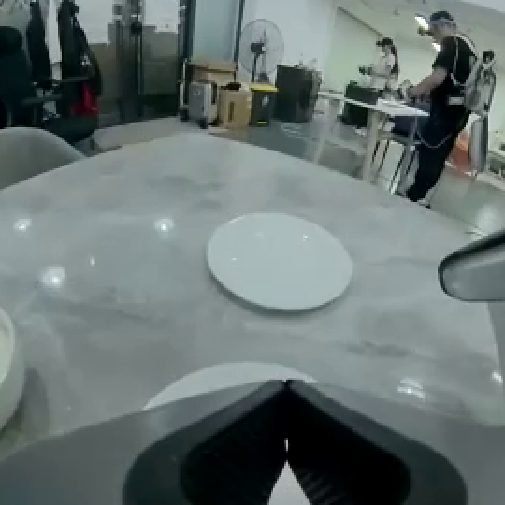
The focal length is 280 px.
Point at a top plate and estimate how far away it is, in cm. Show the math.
Position in the image: (283, 264)
Opposite edges: (208, 262), (350, 262)
Apparent span = 350 - 208 = 142 px
Actual span ≈ 15.3 cm
Distance from the camera = focal length · actual span / apparent span = 280 · 15.3 / 142 = 30.2 cm
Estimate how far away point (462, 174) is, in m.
3.779
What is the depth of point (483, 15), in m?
2.873
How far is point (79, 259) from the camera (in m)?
0.255
